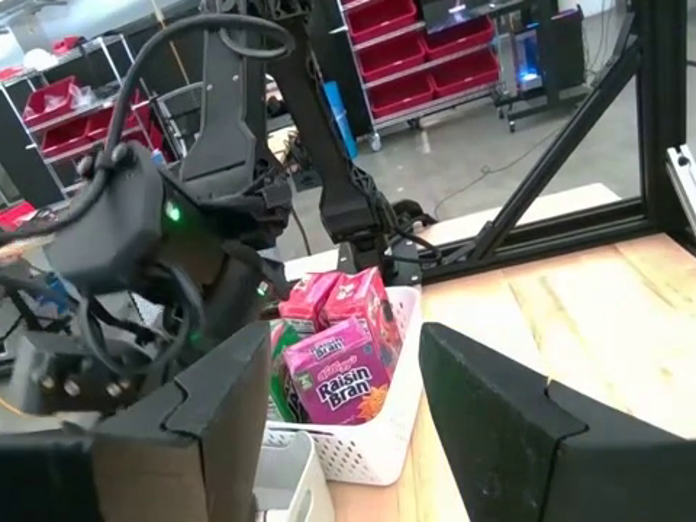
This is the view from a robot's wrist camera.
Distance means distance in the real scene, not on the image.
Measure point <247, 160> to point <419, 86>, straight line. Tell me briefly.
Roughly 4.560 metres.
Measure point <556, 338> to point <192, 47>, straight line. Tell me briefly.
Roughly 4.926 metres.
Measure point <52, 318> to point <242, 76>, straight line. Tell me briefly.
Roughly 3.279 metres.
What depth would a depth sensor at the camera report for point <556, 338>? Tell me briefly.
0.514 metres.
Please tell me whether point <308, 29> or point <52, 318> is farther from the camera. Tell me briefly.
My answer is point <52, 318>.
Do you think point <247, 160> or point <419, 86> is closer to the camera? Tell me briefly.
Closer: point <247, 160>
